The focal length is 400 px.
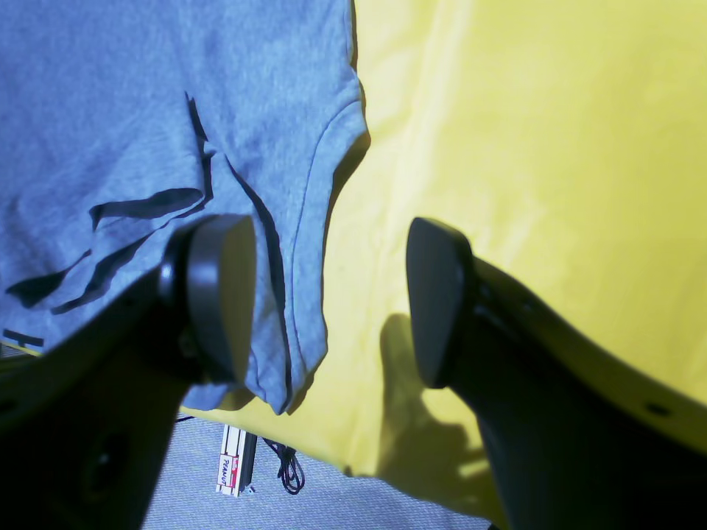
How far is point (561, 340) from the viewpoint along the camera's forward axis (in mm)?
69

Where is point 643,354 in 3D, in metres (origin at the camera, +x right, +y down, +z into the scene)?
(0.163, 0.050, 0.238)

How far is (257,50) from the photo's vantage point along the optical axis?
0.265 metres

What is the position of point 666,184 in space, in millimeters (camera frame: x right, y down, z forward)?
(179, -46, 243)

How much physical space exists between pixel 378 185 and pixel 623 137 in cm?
14.4

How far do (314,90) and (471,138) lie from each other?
10.4 centimetres

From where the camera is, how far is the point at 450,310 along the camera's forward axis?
8.7 cm

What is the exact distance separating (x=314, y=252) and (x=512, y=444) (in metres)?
0.192

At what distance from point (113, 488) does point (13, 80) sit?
1.154 feet

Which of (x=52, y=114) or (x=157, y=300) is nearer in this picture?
(x=157, y=300)

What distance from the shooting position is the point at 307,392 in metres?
0.252

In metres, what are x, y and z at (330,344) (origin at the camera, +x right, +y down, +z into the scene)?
(-0.015, 0.050, 0.253)

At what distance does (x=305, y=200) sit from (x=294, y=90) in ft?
0.242

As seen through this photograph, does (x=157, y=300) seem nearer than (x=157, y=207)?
Yes

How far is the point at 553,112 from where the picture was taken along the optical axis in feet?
0.823

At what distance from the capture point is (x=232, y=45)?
0.875ft

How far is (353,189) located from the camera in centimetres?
25.9

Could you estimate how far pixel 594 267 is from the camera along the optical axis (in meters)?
0.243

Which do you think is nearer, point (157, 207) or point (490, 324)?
point (490, 324)

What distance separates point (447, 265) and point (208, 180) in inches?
8.61

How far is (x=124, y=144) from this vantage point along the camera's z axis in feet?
0.887
